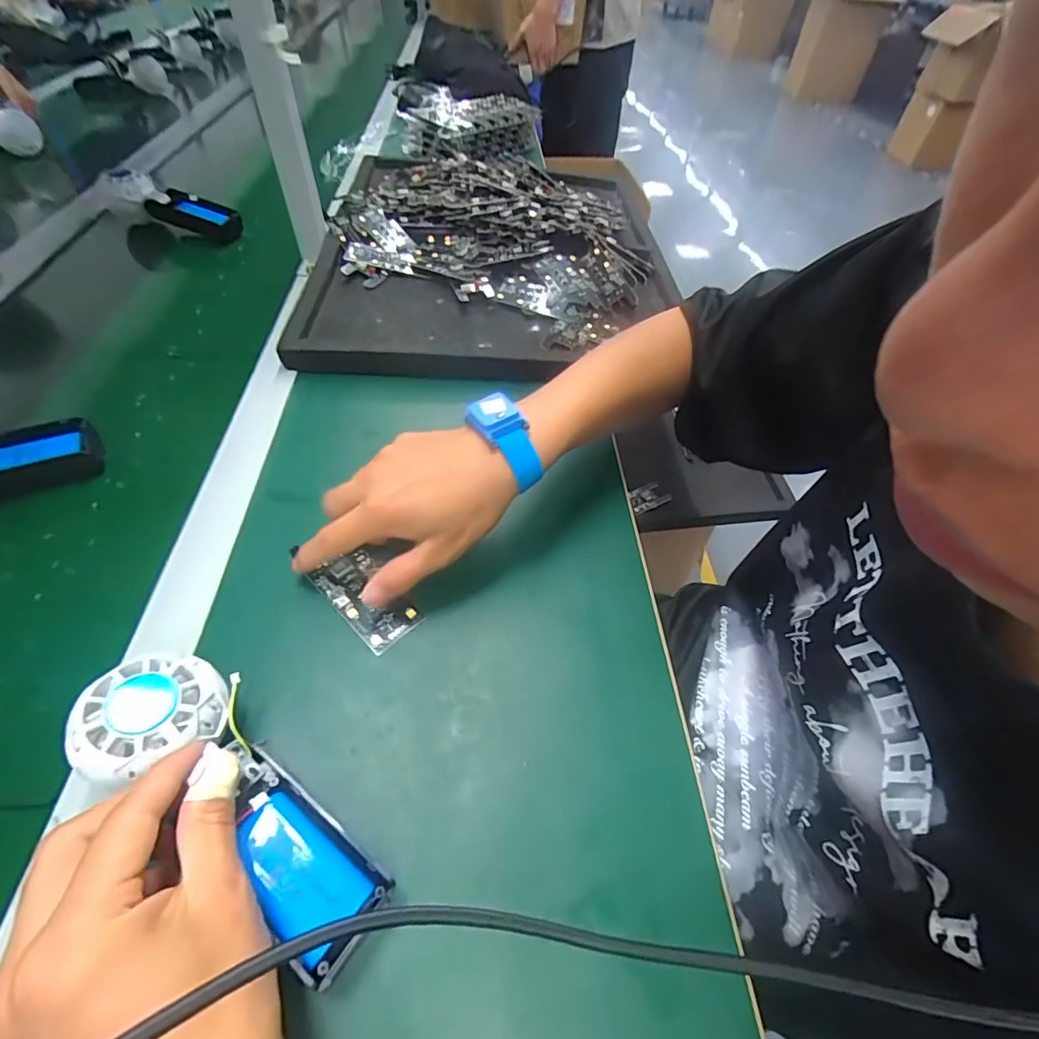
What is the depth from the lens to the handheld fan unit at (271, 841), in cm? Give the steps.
Edge pixels: (85, 688), (359, 939)
Physical size parallel to the image plane ≈ 17.6 cm
Apparent size = √((359 − 85)² + (939 − 688)²) = 372 px
Focal length ≈ 500 px
Depth = focal length × physical size ÷ apparent size = 500 × 17.6 ÷ 372 = 23.7 cm
